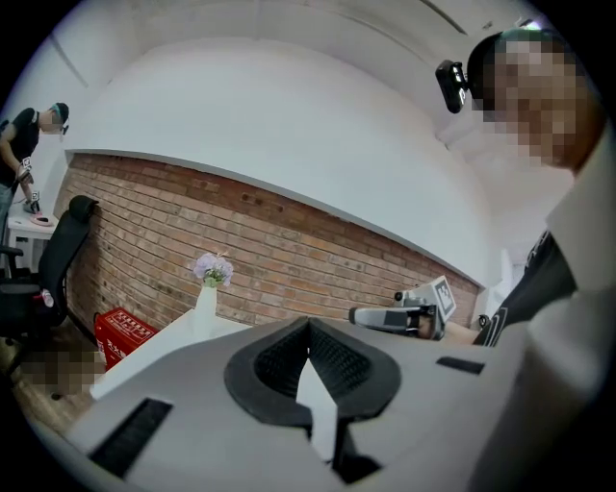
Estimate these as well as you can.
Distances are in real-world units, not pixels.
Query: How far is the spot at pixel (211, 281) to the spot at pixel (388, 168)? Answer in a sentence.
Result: They're about 106.1 cm apart.
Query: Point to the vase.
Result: (204, 307)
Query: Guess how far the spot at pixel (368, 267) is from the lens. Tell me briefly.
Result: Somewhere near 87.4 cm.
